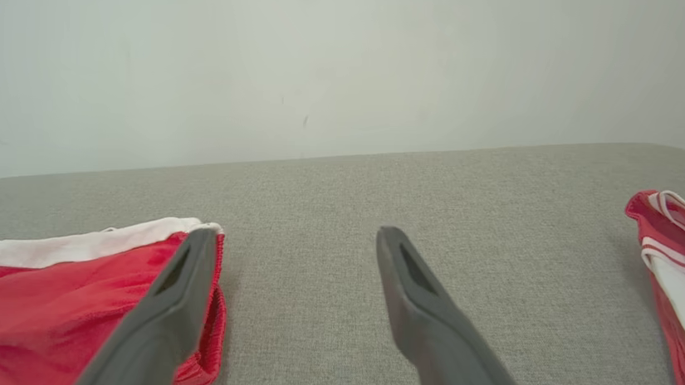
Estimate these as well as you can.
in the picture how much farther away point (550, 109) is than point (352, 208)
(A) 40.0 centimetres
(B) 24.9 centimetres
B
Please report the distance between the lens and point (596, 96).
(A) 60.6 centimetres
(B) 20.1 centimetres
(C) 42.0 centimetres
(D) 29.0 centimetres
A
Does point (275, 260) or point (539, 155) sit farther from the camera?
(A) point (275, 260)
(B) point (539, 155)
B
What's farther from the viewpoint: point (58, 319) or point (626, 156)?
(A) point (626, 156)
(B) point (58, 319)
A
